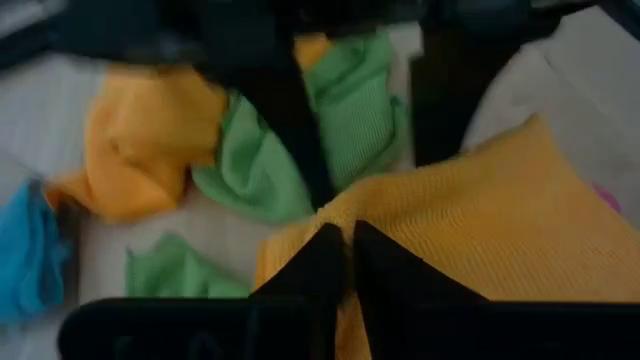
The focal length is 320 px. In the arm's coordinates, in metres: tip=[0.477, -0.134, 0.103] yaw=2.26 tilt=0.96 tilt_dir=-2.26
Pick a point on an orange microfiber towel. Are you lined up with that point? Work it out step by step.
Orange microfiber towel: pixel (152, 134)
Spot straight below the gripper: (385, 304)
Gap right in the image ≈ -0.133 m
Gap up in the image ≈ 0.099 m
Image right, in the arm's axes = (cos(yaw), sin(yaw)) = (cos(2.26), sin(2.26)) = (-0.636, 0.772)
Image up, in the arm's axes = (-sin(yaw), cos(yaw)) = (-0.772, -0.636)
Move = gap right × image right + gap up × image up = -0.133 × (-0.636, 0.772) + 0.099 × (-0.772, -0.636) = (0.008, -0.166) m
Target = tip + move = (0.477, -0.134) + (0.008, -0.166) = (0.485, -0.300) m
Length of the move = √(0.008² + (-0.166)²) = 0.166 m
Lined up (within 0.02 m)? 0.166 ≥ 0.02, so no
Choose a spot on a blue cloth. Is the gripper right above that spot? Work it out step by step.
Blue cloth: pixel (34, 251)
Spot straight below the gripper: (385, 304)
Gap right in the image ≈ -0.249 m
Gap up in the image ≈ 0.043 m
Image right, in the arm's axes = (cos(yaw), sin(yaw)) = (cos(2.26), sin(2.26)) = (-0.636, 0.772)
Image up, in the arm's axes = (-sin(yaw), cos(yaw)) = (-0.772, -0.636)
Move = gap right × image right + gap up × image up = -0.249 × (-0.636, 0.772) + 0.043 × (-0.772, -0.636) = (0.125, -0.220) m
Target = tip + move = (0.477, -0.134) + (0.125, -0.220) = (0.602, -0.354) m
Length of the move = √(0.125² + (-0.220)²) = 0.253 m
Lined up (within 0.02 m)? 0.253 ≥ 0.02, so no
